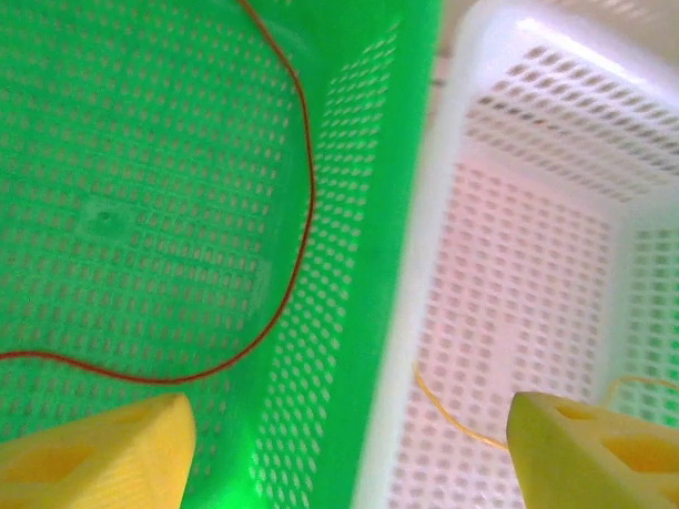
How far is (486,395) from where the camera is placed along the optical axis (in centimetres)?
29.6

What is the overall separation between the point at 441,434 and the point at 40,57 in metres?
0.321

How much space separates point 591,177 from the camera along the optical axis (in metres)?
0.324

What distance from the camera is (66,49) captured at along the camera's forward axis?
23.5 centimetres

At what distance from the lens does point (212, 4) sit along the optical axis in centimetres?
25.9

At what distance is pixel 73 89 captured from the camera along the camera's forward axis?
235mm

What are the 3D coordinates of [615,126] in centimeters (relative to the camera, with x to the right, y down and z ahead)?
(17.8, -8.2, 27.7)

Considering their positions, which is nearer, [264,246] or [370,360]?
[370,360]

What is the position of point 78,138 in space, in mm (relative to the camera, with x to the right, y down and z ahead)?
(-141, -63, 234)

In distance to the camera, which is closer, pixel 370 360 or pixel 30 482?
pixel 30 482

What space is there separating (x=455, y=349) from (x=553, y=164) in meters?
0.154

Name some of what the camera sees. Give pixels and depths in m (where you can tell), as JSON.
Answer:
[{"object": "white basket", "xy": [520, 265], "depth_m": 0.316}, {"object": "thin yellow cable", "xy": [451, 419]}]

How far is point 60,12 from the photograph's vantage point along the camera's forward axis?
236 mm

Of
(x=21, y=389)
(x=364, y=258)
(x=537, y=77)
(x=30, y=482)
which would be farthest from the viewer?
(x=537, y=77)

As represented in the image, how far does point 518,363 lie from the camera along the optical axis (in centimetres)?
30.7

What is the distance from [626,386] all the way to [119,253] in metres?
0.357

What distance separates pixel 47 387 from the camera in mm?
219

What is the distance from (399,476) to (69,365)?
7.88 inches
